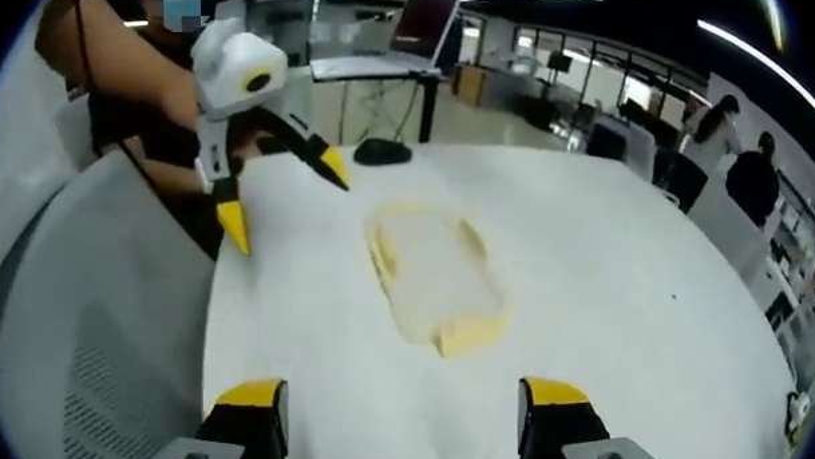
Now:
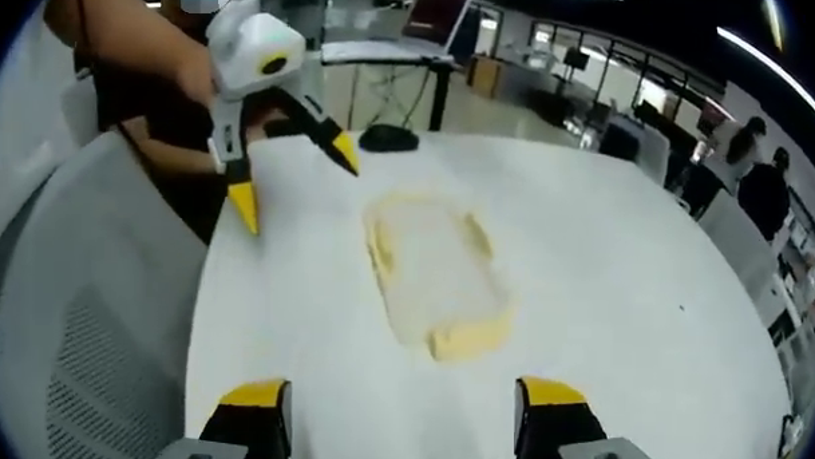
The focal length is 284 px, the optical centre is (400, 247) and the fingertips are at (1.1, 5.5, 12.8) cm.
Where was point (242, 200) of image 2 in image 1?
[232, 218]
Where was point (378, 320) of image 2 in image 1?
[383, 322]
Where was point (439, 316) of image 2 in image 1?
[442, 316]
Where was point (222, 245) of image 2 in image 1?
[227, 260]
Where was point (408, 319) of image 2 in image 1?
[413, 320]
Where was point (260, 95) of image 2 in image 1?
[245, 115]
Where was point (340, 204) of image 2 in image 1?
[334, 217]
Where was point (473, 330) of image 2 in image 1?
[474, 329]
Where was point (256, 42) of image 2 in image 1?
[239, 60]
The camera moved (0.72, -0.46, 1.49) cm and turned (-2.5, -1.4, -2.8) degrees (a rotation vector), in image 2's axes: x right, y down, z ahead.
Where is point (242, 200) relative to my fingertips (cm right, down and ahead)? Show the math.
In image 1: (232, 218)
Lens distortion: too large to triangulate
Estimated depth: about 21.7 cm
Right of the camera: about -13.7 cm
Down from the camera: about -4.2 cm
From the fingertips = (right, down, depth) - fingertips = (-13.7, -4.2, 21.7) - (1.1, 5.5, 12.8) = (-14.8, -9.7, 8.9) cm
If I closed now, would that point be between the fingertips? no
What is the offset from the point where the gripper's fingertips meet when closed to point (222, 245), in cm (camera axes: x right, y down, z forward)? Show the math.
In image 1: (227, 260)
Lens distortion: too large to triangulate
Estimated depth: about 25.6 cm
Right of the camera: about -18.6 cm
Down from the camera: about -0.3 cm
From the fingertips = (right, down, depth) - fingertips = (-18.6, -0.3, 25.6) - (1.1, 5.5, 12.8) = (-19.7, -5.8, 12.8) cm
If I closed now, would that point be between the fingertips? no
